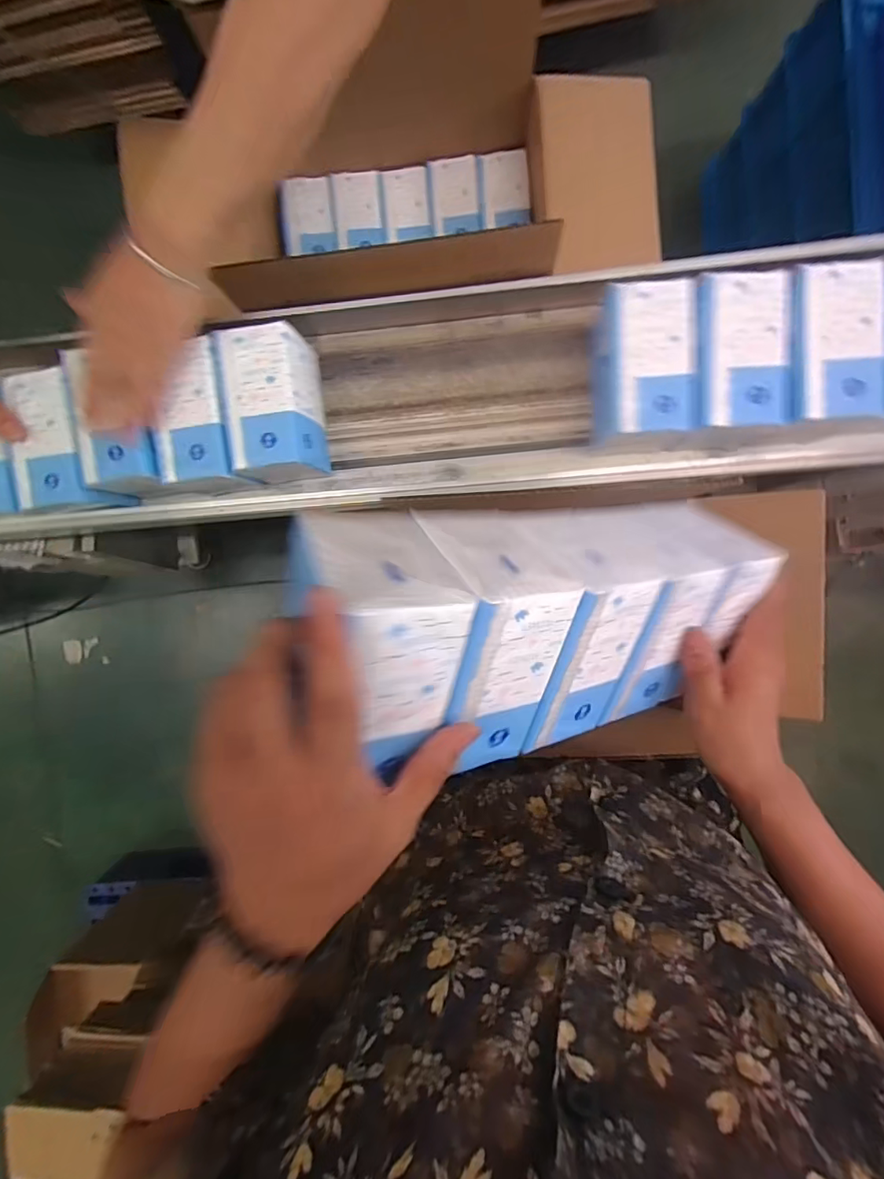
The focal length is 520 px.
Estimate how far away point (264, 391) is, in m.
0.448
